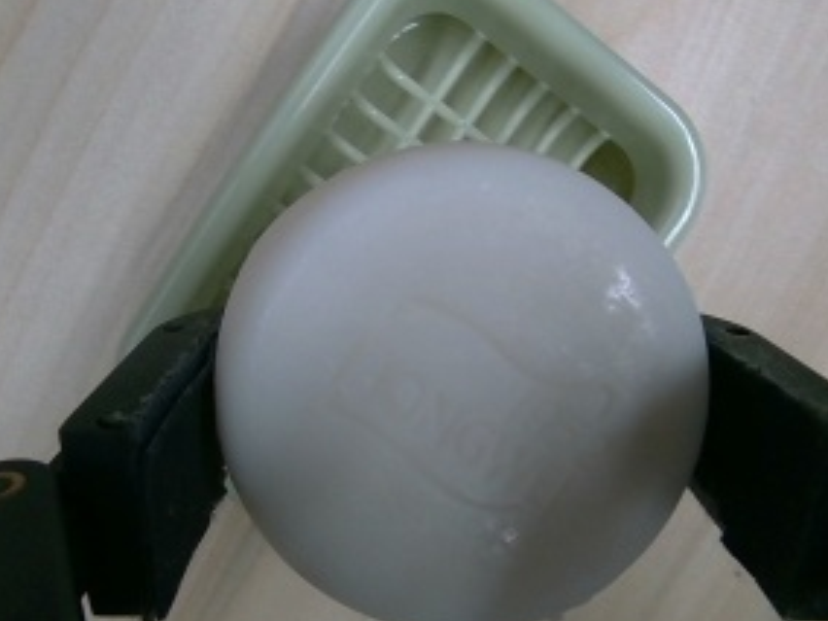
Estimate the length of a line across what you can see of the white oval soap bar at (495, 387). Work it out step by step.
Physical size ≈ 6.1 cm
Opposite edges: (217, 387), (707, 387)
Size in the image = 707 - 217 = 490 px
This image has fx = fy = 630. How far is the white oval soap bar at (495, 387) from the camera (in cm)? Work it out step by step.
Distance from the camera = focal length × physical size / size in the image = 630 × 6.1 / 490 = 7.8 cm
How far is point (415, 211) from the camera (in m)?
0.074
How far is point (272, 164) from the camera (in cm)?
13.1
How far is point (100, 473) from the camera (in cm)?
6.5
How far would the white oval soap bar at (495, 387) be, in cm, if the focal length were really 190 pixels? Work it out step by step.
Distance from the camera = focal length × physical size / size in the image = 190 × 6.1 / 490 = 2.4 cm
